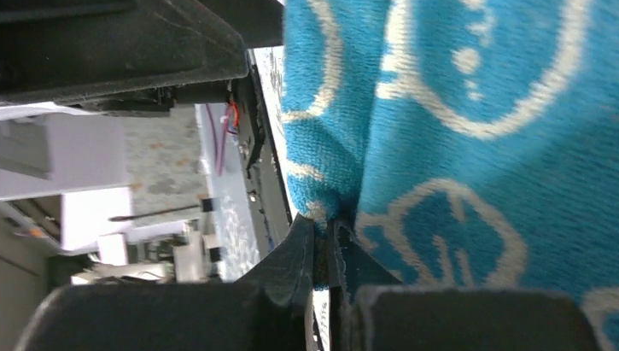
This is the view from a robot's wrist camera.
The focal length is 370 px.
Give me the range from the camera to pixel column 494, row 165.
3.6 inches

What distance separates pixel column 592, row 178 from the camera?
2.9 inches

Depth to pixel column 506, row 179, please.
3.5 inches

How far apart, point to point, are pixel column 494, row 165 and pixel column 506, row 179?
0.2 inches

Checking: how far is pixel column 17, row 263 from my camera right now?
147.8 inches

